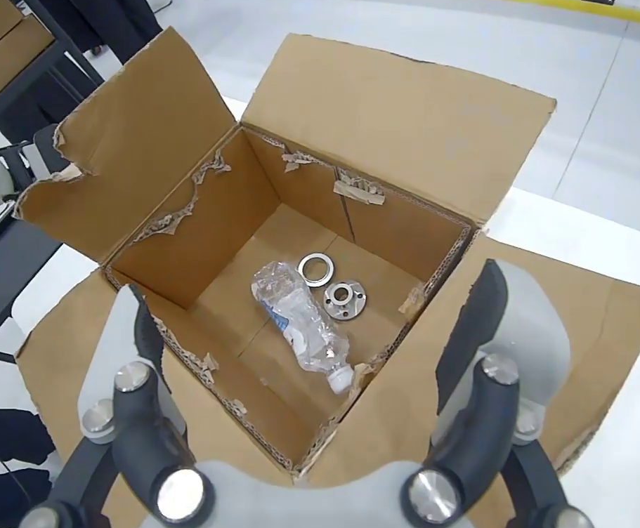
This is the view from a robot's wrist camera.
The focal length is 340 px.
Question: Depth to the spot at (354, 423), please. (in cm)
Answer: 23.8

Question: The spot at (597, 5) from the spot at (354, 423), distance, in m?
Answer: 2.111

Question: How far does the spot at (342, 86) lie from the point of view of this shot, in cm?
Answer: 35.7

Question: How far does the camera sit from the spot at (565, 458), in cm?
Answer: 18.5

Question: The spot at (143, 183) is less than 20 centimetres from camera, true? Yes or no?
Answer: No

